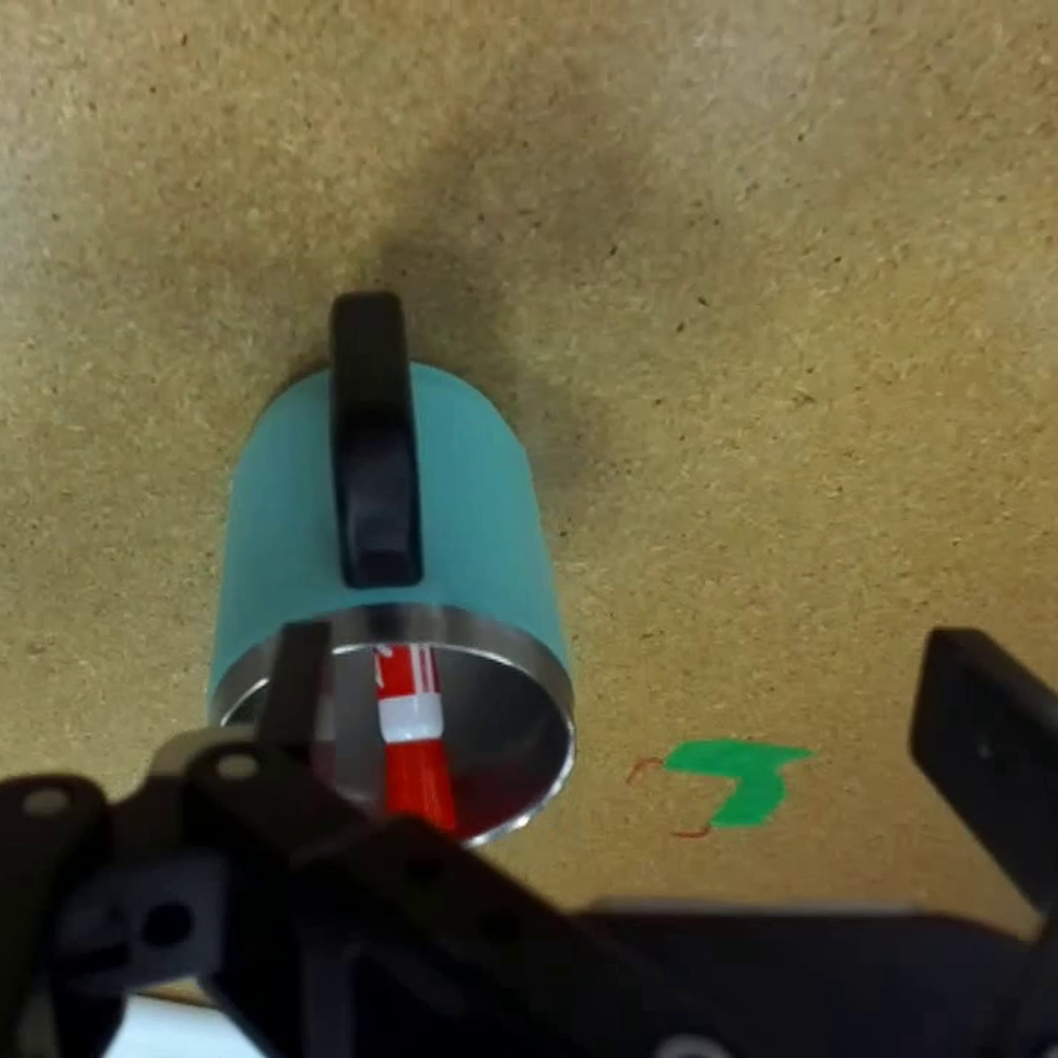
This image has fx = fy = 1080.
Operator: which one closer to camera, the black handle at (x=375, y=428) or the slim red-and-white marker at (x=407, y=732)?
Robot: The black handle.
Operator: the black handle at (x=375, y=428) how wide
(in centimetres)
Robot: Approximately 1.7 centimetres.
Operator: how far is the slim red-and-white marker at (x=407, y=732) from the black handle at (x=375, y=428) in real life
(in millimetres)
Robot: Approximately 94 millimetres.
